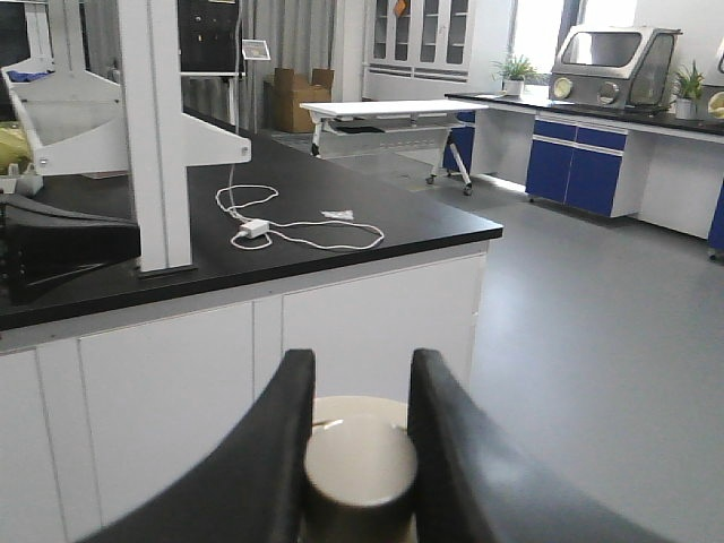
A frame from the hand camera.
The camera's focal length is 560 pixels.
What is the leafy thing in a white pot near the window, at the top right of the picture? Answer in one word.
Plant
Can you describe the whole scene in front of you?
You are in a bright room with a smooth grey floor, and a large white workbench with a dark top fills the left and middle of the view. A white table on wheels stands beyond it, with blue-fronted cabinets and another dark counter along the right side. Your gripper's two dark fingers are at the bottom, with a pale rounded object between them.
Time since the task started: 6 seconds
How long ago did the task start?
The task started 6 seconds ago.
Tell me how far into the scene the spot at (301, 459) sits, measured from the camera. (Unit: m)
About 0.085 metres.
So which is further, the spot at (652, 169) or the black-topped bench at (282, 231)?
The spot at (652, 169).
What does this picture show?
It shows a lab-like room with dark-topped counters, white and blue cabinets and a grey floor, seen past your two dark gripper fingers.
